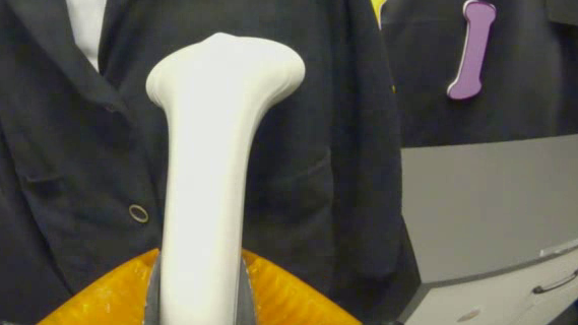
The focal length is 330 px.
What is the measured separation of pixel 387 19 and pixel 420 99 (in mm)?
233

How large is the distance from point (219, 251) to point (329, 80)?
21.3 cm

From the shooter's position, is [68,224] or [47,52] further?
[68,224]

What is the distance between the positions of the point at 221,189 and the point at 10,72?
296 mm

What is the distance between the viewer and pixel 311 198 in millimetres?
309

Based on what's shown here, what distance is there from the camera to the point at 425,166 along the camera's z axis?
1.598 ft

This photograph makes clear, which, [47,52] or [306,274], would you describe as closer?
[47,52]

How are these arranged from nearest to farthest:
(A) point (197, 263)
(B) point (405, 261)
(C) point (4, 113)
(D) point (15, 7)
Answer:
(A) point (197, 263) → (D) point (15, 7) → (C) point (4, 113) → (B) point (405, 261)

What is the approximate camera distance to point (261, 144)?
0.275 meters

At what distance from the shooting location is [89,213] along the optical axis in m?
0.297

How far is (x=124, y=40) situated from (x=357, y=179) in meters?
0.267

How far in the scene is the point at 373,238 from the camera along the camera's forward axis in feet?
1.167

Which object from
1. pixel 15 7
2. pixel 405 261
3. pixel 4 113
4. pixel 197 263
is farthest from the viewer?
pixel 405 261

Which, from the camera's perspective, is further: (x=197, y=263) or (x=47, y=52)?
(x=47, y=52)

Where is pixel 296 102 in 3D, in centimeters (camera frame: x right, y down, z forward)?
(0.7, -5.6, 26.6)

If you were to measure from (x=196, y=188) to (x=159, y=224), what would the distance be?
201mm

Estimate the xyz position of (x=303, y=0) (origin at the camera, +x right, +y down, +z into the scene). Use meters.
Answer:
(0.019, -0.148, 0.236)

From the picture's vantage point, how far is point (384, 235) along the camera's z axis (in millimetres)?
351

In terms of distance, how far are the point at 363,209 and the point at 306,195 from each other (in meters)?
0.081

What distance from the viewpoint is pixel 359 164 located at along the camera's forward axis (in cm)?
32.8

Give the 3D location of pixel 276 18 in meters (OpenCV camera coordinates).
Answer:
(-0.004, -0.127, 0.233)

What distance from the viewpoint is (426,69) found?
0.714m

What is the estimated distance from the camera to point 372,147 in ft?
1.030
